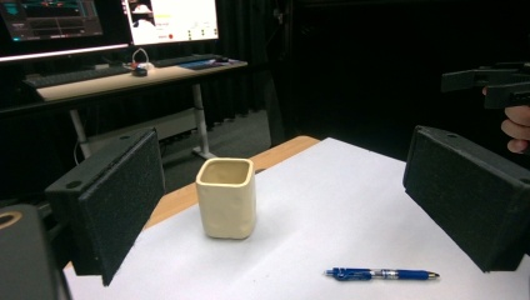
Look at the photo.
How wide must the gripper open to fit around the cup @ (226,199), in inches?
~3.4in
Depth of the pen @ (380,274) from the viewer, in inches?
~14.3in
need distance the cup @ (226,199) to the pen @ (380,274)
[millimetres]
~233mm
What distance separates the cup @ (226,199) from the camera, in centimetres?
~39.3cm
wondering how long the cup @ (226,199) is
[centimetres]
~12.8cm
